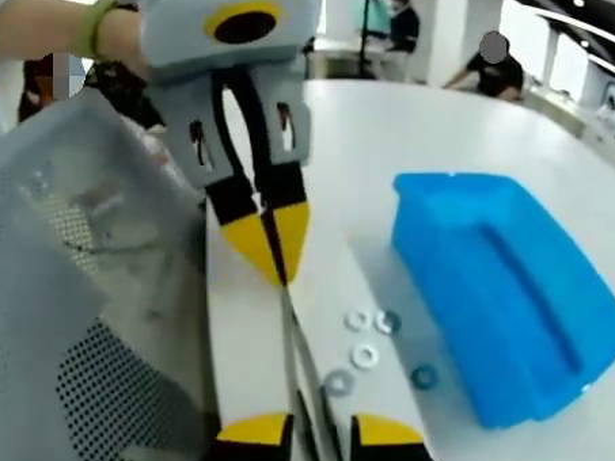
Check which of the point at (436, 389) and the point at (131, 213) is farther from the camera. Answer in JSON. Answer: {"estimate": "point at (131, 213)"}
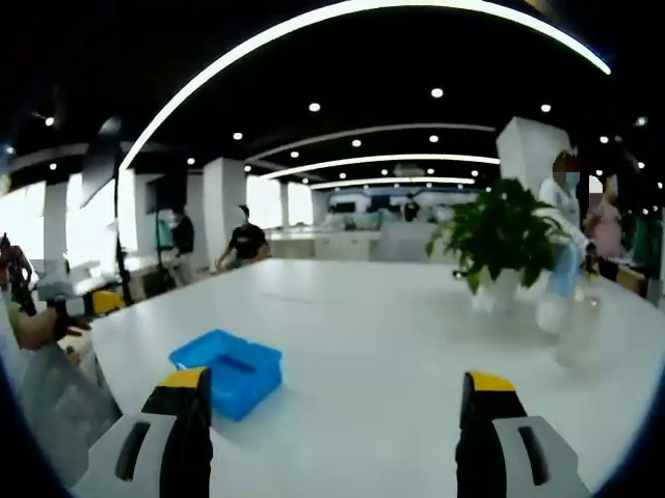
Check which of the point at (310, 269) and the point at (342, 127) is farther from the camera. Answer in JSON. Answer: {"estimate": "point at (342, 127)"}
